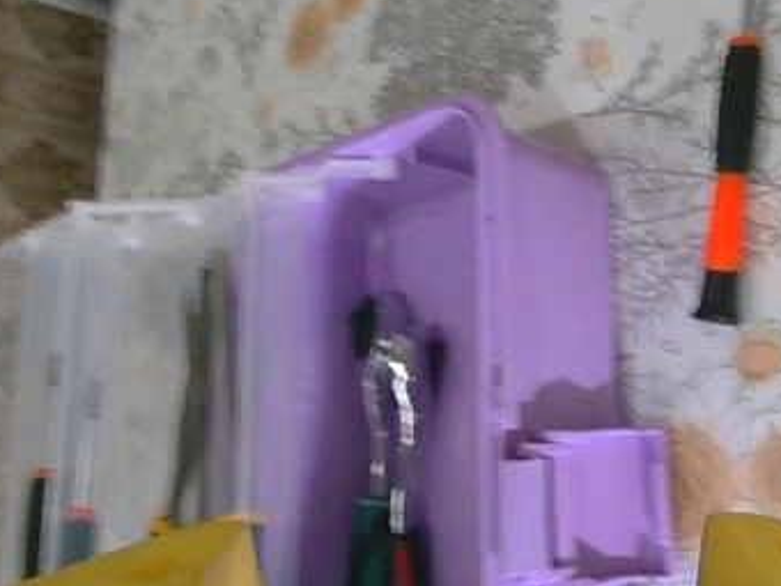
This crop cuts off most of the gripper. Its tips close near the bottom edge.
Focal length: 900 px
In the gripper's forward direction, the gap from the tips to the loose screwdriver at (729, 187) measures 20 centimeters.
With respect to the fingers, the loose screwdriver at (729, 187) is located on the right.
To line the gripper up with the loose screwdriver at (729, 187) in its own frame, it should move 8 centimeters to the right and 4 centimeters down.
